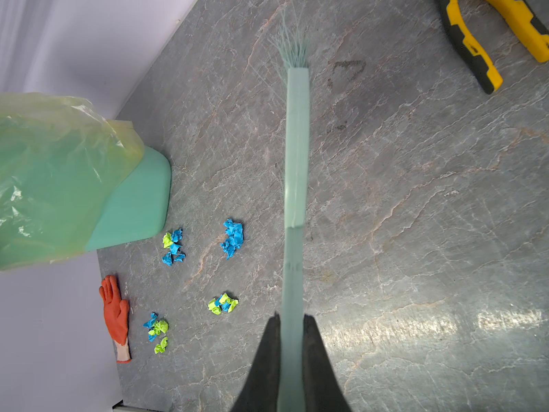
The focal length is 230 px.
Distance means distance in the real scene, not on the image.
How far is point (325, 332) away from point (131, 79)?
2.214 feet

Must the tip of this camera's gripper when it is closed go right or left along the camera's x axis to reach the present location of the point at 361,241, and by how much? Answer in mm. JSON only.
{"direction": "right", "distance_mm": 102}

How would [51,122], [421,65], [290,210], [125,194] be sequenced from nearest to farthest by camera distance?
[290,210]
[421,65]
[51,122]
[125,194]

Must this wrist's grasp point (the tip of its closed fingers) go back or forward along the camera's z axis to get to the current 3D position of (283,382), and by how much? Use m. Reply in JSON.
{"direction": "back", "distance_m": 0.022}

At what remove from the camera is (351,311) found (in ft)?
0.95

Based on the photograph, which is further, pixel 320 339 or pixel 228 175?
pixel 228 175

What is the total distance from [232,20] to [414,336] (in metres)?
0.50

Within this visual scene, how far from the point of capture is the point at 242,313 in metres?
0.40

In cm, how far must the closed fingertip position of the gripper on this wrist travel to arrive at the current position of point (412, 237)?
20.9

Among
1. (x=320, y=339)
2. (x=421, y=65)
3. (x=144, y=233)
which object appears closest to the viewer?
(x=320, y=339)

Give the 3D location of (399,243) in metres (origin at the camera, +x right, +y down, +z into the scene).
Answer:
(0.141, 0.040, 0.253)

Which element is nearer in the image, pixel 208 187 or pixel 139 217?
pixel 208 187

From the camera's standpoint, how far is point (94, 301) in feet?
2.49

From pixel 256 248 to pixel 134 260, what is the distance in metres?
0.42

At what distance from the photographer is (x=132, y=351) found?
655mm

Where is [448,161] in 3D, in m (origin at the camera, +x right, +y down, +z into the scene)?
(0.177, -0.042, 0.221)

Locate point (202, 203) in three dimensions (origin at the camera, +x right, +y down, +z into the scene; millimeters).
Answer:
(-135, -6, 452)

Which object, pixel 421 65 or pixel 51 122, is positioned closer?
pixel 421 65

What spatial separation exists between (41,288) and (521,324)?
994 millimetres

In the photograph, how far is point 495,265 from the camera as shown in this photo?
0.20 m

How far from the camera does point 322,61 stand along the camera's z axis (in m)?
0.30

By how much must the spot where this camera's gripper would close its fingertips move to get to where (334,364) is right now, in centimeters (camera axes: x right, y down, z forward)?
(7.5, 14.9, 21.1)

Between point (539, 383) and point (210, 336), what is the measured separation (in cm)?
45.0

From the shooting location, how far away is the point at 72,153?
1.172 ft

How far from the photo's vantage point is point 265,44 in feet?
1.15

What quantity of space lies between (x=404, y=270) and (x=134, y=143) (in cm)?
47.9

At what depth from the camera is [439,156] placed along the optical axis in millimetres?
226
